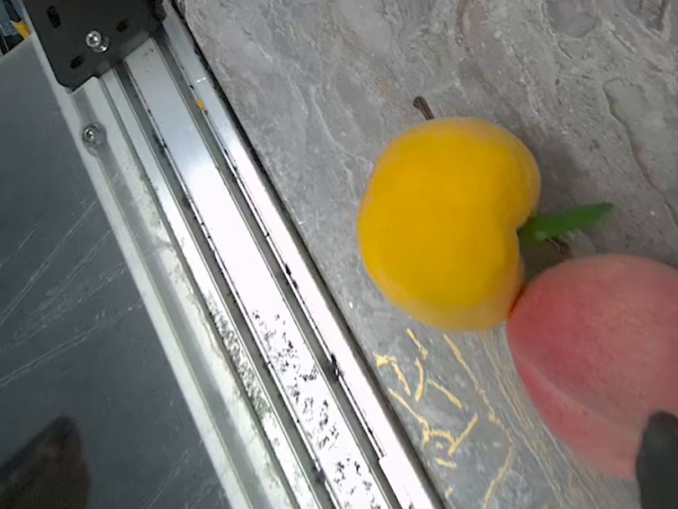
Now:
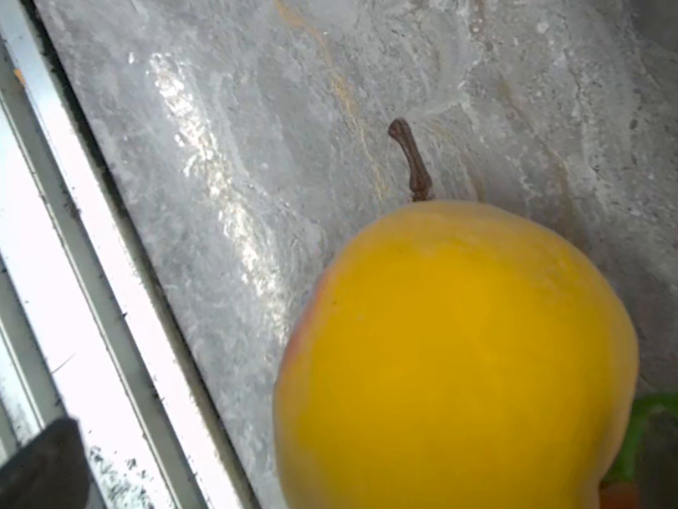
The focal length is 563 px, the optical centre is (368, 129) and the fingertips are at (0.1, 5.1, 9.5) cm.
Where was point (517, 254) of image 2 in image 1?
[473, 130]
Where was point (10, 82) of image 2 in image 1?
[196, 106]
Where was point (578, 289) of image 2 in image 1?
[497, 140]
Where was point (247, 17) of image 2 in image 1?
[327, 52]
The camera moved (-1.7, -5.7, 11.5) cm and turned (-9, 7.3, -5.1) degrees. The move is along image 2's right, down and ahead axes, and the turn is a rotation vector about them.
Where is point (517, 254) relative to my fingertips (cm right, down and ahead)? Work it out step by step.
In image 1: (473, 130)
Lens distortion: small
With the camera's turn undone = (473, 130) rotated by (9, -7.3, 5.1) degrees = (404, 48)
Shift in y = 48 - 254 = -206 px
Pixels from centre = 48 - 129 = -81 px
Depth = (focal length × move down - pixels from centre × move ahead) / shift = (563 × (-5.7) - (-81) × 11.5) / (-206) = (-3209.1 - (-931.5)) / (-206) = -2277.6 / (-206) = 11.1 cm
Right of the camera ≈ 2.9 cm
Down from the camera ≈ 2.3 cm
Offset = (right, down, depth) - fingertips = (2.9, 2.3, 11.1) - (0.1, 5.1, 9.5) = (2.8, -2.8, 1.6) cm
Would the fingertips close on that exact spot? no
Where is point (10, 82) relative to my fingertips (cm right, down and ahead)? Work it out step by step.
In image 1: (196, 106)
Lens distortion: small
With the camera's turn undone = (196, 106) rotated by (9, -7.3, 5.1) degrees = (116, -7)
Shift in x = 116 - 10 = 106 px
Pixels from centre = 116 - 368 = -252 px
Depth = (focal length × move right - pixels from centre × move ahead) / shift = (563 × (-1.7) - (-252) × 11.5) / 106 = (-957.1 - (-2898)) / 106 = 1940.9 / 106 = 18.3 cm
Right of the camera = (x - centre x) × depth / focal length = (10 - 368) × 18.3 / 563 = -11.6 cm
Down from the camera = (y - centre y) × depth / focal length = (82 - 129) × 18.3 / 563 = -1.5 cm
Offset = (right, down, depth) - fingertips = (-11.6, -1.5, 18.3) - (0.1, 5.1, 9.5) = (-11.7, -6.6, 8.8) cm
Would the fingertips close on that exact spot? no
